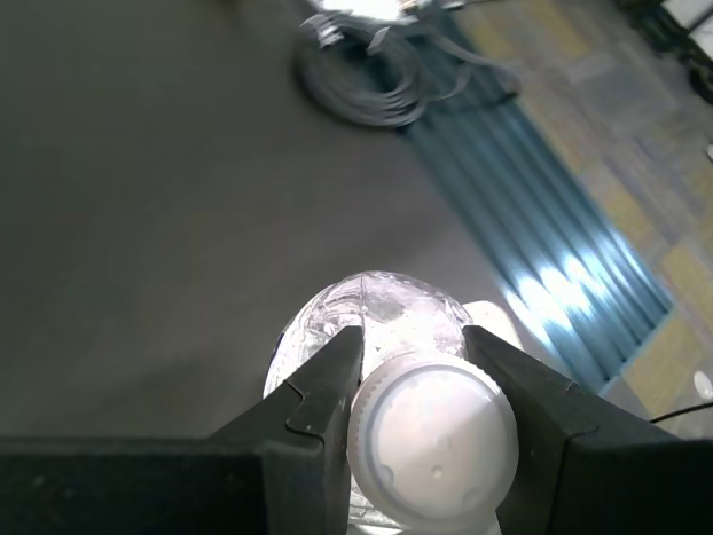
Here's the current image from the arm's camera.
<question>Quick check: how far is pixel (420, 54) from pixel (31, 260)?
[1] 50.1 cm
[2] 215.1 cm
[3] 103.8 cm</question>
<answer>[1] 50.1 cm</answer>
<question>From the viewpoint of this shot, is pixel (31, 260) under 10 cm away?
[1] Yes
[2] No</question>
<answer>[2] No</answer>
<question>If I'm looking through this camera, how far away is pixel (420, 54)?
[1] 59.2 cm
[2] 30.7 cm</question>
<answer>[1] 59.2 cm</answer>
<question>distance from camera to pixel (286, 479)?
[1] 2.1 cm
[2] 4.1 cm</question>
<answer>[2] 4.1 cm</answer>
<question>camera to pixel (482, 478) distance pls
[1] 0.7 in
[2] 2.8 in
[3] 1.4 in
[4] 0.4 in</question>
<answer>[2] 2.8 in</answer>
